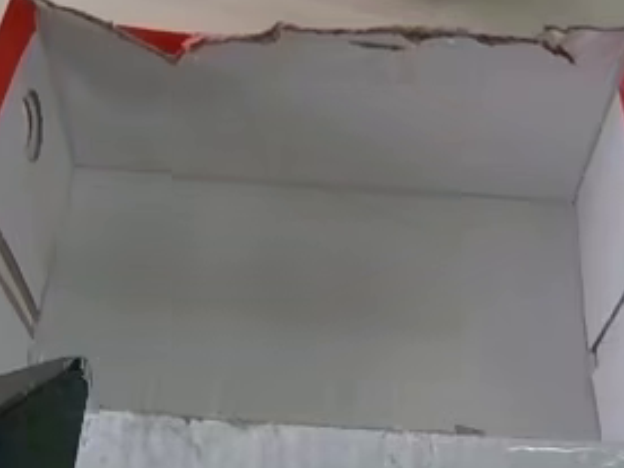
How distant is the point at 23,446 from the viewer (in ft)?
0.267

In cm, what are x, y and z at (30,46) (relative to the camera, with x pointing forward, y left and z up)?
(26.3, 8.1, 5.3)

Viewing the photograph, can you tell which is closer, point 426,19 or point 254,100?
point 254,100

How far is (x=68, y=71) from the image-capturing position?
28.1 cm

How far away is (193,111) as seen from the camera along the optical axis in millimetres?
293

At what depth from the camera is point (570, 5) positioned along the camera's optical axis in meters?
0.382

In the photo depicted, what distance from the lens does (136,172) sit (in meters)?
0.309

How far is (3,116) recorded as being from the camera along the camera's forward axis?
9.72 inches

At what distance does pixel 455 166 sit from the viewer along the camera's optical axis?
304mm

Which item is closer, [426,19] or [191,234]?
[191,234]

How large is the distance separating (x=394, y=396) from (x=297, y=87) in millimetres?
101

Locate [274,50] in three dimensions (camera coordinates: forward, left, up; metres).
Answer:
(0.277, 0.011, 0.055)

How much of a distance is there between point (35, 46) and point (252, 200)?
0.268ft

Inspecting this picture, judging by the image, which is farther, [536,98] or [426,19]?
[426,19]

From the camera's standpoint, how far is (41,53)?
0.891 feet

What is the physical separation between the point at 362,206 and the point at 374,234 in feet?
0.038

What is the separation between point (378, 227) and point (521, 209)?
51 millimetres

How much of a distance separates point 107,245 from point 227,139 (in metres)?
0.053

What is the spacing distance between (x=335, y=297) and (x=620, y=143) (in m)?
0.098

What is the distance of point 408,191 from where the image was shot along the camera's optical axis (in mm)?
307

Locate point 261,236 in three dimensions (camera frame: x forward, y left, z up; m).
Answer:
(0.292, 0.016, -0.001)
